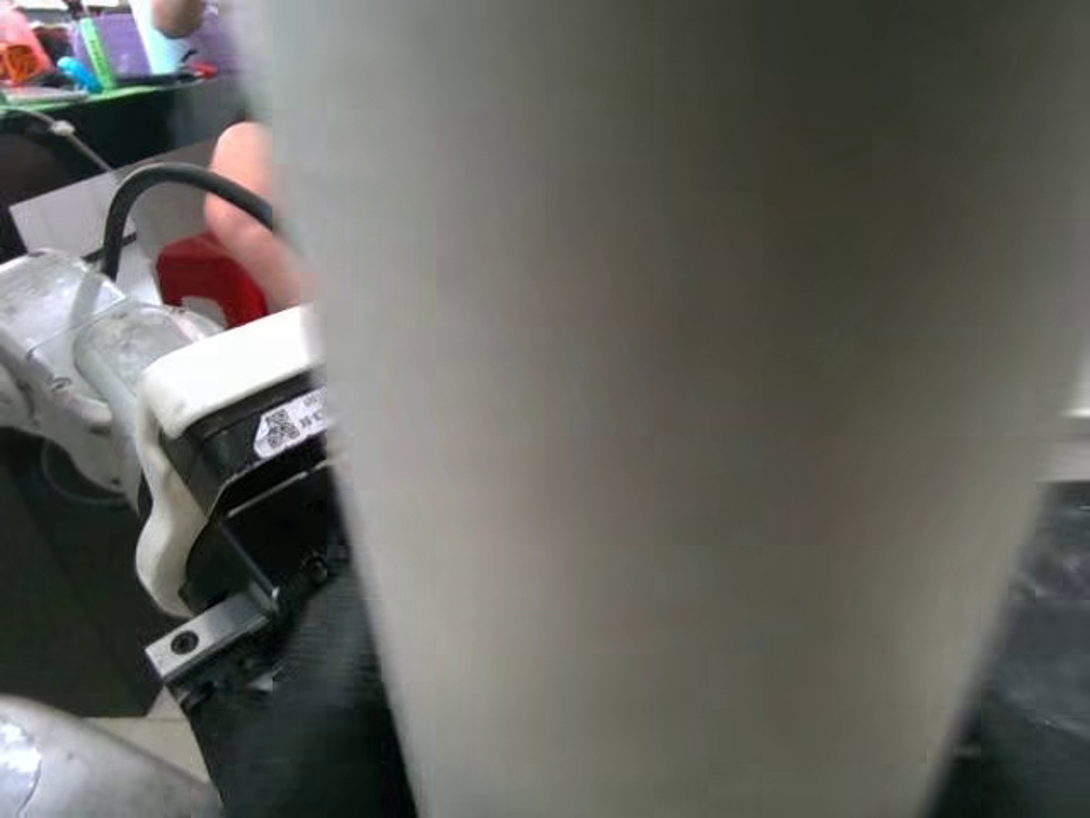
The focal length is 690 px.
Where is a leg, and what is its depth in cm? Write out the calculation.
Location: (663, 409)
Endpoints: (331, 408), (1063, 408)
Span in pixels = 1063 - 331 = 732 px
True span: about 5.4 cm
Distance from the camera = focal length * true span / span in pixels = 690 * 5.4 / 732 = 5.1 cm
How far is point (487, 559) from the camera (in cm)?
5.6
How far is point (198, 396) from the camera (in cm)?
11.6
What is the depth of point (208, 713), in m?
0.13
